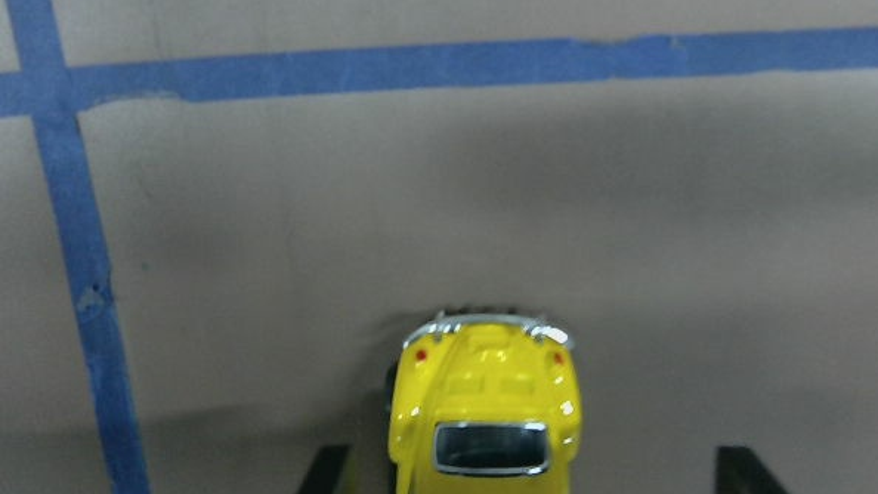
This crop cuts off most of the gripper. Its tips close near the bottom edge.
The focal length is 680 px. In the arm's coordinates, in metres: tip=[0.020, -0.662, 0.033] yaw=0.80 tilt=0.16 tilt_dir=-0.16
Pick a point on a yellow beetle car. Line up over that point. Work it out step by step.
Yellow beetle car: pixel (484, 429)
Where the gripper would land: (528, 467)
Error right in the image: about -0.010 m
Error up in the image: about 0.009 m
Image right, in the arm's axes = (cos(yaw), sin(yaw)) = (cos(0.80), sin(0.80)) = (0.697, 0.717)
Image up, in the arm's axes = (-sin(yaw), cos(yaw)) = (-0.717, 0.697)
Move = error right * image right + error up * image up = -0.010 * (0.697, 0.717) + 0.009 * (-0.717, 0.697) = (-0.013, -0.001) m
Goal = tip + move = (0.020, -0.662) + (-0.013, -0.001) = (0.007, -0.663) m
Distance to move = sqrt((-0.013)^2 + (-0.001)^2) = 0.013 m
Lined up before moving (within 0.02 m)? 0.013 < 0.02, so yes
